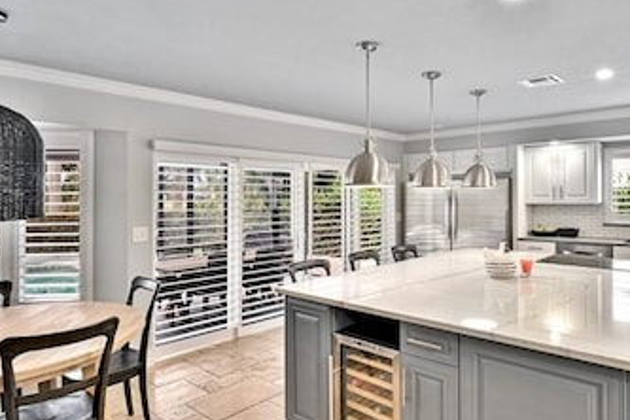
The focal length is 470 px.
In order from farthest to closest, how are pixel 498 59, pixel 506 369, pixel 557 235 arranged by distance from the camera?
1. pixel 557 235
2. pixel 498 59
3. pixel 506 369

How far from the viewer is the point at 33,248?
3.84 m

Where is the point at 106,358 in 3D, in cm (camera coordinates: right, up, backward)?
(-93, -67, -222)

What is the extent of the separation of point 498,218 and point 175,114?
4102mm

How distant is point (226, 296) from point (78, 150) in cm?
193

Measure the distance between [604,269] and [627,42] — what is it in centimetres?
170

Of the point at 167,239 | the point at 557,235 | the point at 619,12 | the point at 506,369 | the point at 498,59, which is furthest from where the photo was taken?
the point at 557,235

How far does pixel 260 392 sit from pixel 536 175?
429cm

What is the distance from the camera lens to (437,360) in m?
2.10

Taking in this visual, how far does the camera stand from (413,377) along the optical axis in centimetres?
219

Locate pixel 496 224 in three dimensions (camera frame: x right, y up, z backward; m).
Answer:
(2.40, -0.18, -5.93)

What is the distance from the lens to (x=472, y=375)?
198cm

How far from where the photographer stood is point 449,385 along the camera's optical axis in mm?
2058

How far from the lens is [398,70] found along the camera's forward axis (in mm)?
3561

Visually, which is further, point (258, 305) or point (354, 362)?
point (258, 305)

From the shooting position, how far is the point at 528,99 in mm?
4532

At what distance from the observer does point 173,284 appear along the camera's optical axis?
4.44 m

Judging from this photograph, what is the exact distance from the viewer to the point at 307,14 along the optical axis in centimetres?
249

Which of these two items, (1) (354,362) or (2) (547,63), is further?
(2) (547,63)

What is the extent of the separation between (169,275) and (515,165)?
4343mm

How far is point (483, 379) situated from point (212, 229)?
328cm

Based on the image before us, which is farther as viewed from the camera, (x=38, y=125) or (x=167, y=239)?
(x=167, y=239)

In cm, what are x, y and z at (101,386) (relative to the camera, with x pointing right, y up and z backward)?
(-98, -82, -228)
